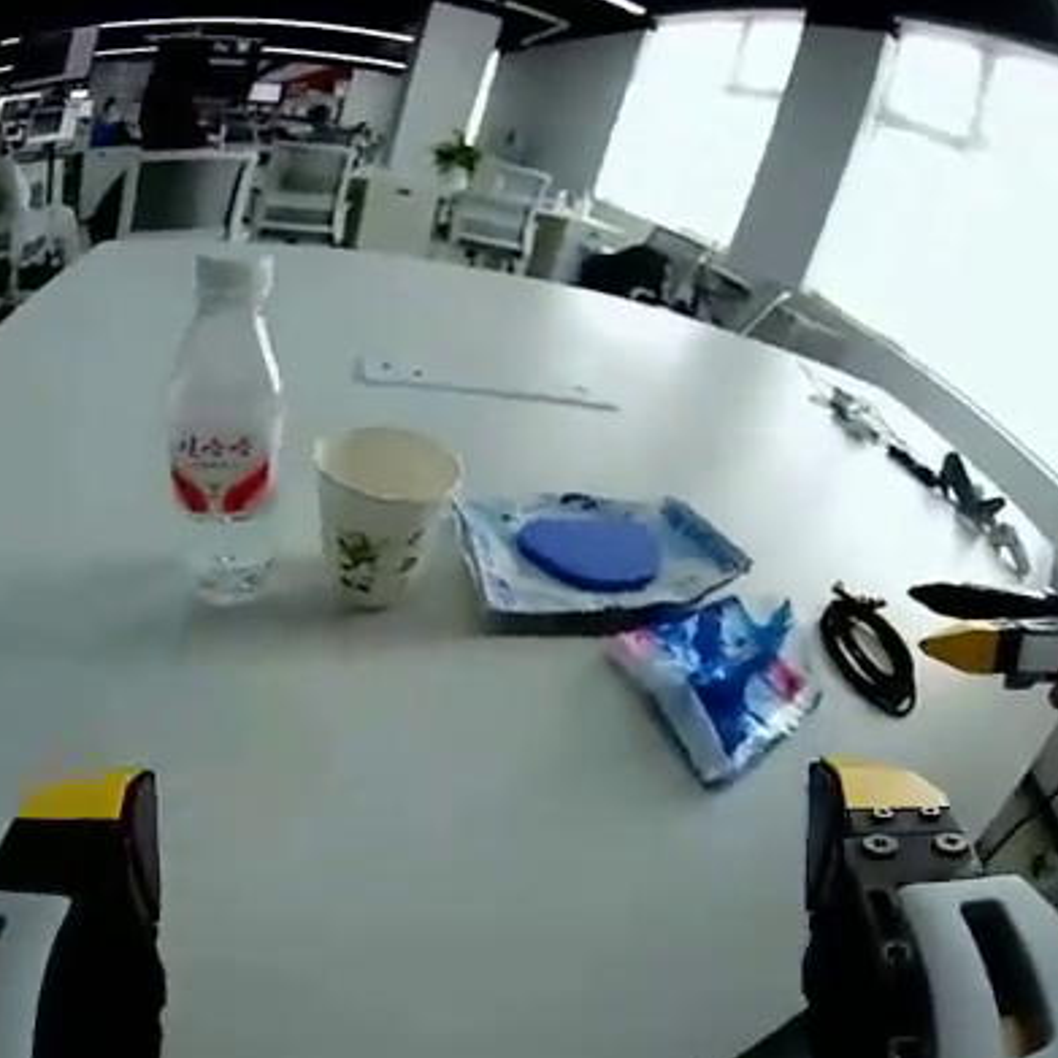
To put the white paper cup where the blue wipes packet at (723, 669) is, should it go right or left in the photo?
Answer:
Right.
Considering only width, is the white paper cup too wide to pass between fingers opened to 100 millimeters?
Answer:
No.
